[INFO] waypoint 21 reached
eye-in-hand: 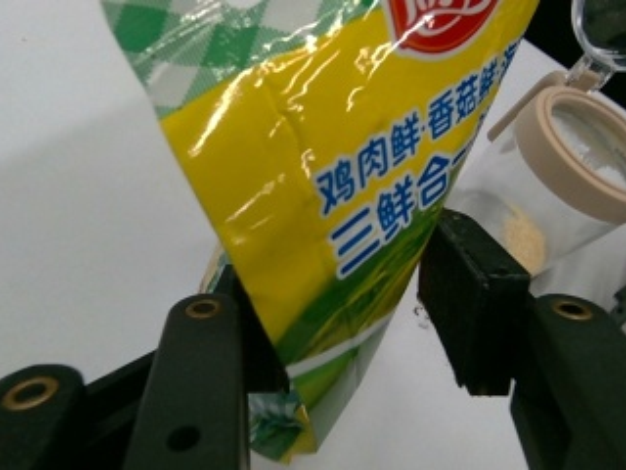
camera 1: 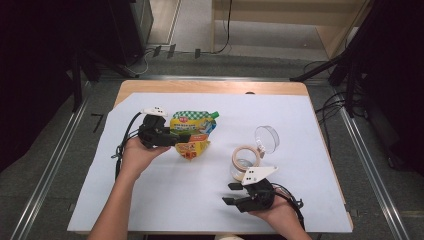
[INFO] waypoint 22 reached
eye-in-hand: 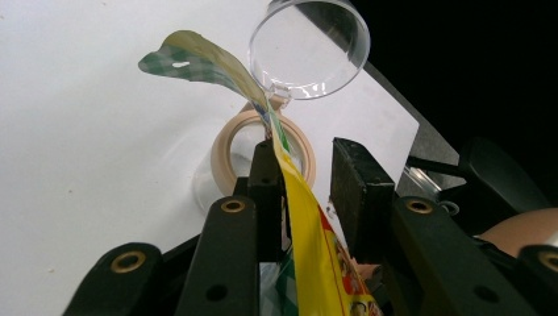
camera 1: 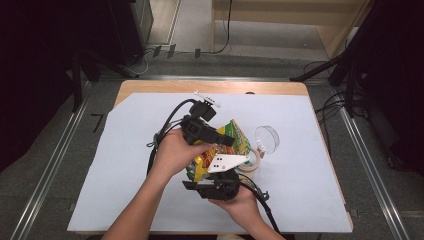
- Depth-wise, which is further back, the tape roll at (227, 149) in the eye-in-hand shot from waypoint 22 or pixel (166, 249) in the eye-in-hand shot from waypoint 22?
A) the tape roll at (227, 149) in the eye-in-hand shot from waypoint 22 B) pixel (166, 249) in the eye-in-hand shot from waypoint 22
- B)
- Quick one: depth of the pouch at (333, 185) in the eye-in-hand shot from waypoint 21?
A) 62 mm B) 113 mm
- A)
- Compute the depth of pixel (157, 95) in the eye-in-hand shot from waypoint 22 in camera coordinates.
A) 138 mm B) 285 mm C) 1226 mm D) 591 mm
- B)
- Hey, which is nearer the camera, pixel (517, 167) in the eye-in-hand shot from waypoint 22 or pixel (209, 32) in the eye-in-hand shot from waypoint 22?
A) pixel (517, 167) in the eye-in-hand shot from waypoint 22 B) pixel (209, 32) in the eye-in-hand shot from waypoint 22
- B)
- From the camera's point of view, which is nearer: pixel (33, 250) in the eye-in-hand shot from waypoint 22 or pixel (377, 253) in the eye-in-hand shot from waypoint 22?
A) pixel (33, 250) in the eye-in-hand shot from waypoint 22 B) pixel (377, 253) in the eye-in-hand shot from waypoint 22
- B)
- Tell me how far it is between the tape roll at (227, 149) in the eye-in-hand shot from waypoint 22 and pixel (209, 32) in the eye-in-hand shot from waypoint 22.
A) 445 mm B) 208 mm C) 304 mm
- B)
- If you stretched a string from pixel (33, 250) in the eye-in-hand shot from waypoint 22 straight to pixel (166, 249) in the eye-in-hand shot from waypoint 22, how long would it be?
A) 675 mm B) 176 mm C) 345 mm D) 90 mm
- D)
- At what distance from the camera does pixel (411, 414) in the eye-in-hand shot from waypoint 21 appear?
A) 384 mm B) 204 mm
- B)
